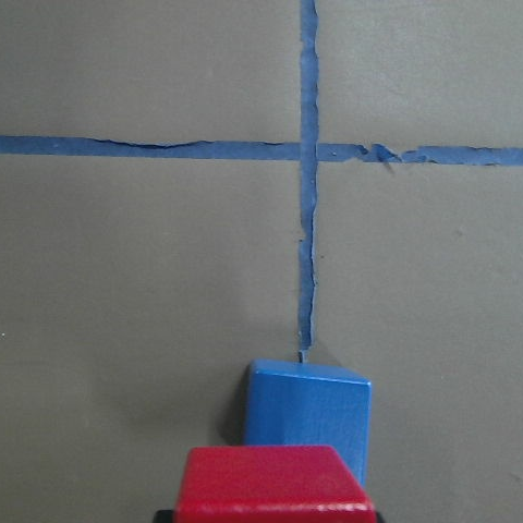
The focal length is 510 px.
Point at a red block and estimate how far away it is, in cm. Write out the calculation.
Location: (283, 484)
Edge pixels: (182, 484), (359, 484)
Size in the image = 359 - 182 = 177 px
Actual size ≈ 4.9 cm
Depth = focal length * actual size / size in the image = 510 * 4.9 / 177 = 14.1 cm
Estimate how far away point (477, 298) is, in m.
0.265
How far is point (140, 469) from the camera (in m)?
0.254
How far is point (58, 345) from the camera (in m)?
0.260
